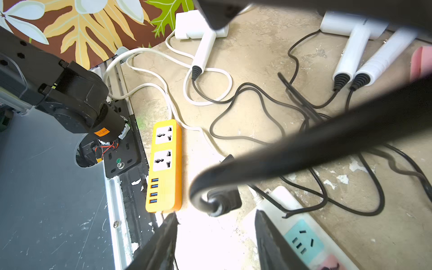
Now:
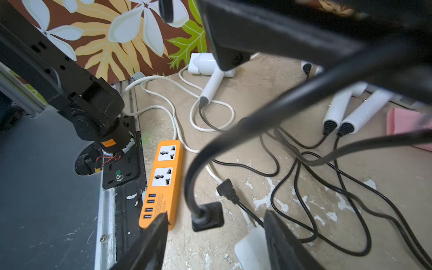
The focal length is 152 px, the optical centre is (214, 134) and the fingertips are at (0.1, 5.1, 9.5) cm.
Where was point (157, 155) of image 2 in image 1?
[154, 138]
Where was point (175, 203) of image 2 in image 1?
[179, 185]
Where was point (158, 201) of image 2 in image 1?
[161, 185]
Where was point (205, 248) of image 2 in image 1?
[214, 223]
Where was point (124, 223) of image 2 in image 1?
[133, 208]
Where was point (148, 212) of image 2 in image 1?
[154, 197]
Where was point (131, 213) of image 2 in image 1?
[138, 198]
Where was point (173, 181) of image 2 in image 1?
[174, 163]
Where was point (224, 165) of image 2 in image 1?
[225, 139]
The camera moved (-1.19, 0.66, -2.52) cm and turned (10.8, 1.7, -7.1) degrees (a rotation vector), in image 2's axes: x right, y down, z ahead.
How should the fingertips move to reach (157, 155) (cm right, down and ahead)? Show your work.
In image 1: (154, 138)
Lens distortion: small
Without the rotation = (154, 138) rotated by (-10.8, -1.7, 7.1) degrees = (146, 159)
Shift in x = 146 − 157 = -11 px
Pixels from centre = 146 − 214 = -68 px
Depth = (focal length × move right − pixels from centre × move ahead) / shift = (152 × (-1.19) − (-68) × (-2.52)) / (-11) = (-180.88 − 171.36) / (-11) = -352.24 / (-11) = 32.0 cm
Right of the camera ≈ -12.2 cm
Down from the camera ≈ 4.2 cm
From the fingertips = (right, down, depth) − fingertips = (-12.2, 4.2, 32.0) − (0.1, 5.1, 9.5) = (-12.3, -0.9, 22.5) cm
Would closing now pinch that exact spot? no
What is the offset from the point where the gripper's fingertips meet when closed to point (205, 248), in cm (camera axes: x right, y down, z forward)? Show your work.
In image 1: (214, 223)
Lens distortion: small
Without the rotation = (214, 223) rotated by (-10.8, -1.7, 7.1) degrees = (195, 266)
Shift in y = 266 − 248 = 18 px
Pixels from centre = 266 − 134 = 132 px
Depth = (focal length × move down − pixels from centre × move ahead) / shift = (152 × 0.66 − 132 × (-2.52)) / 18 = (100.32 − (-332.64)) / 18 = 432.96 / 18 = 24.1 cm
Right of the camera ≈ -1.5 cm
Down from the camera ≈ 17.0 cm
From the fingertips = (right, down, depth) − fingertips = (-1.5, 17.0, 24.1) − (0.1, 5.1, 9.5) = (-1.6, 11.9, 14.6) cm
Would closing now pinch that exact spot? no
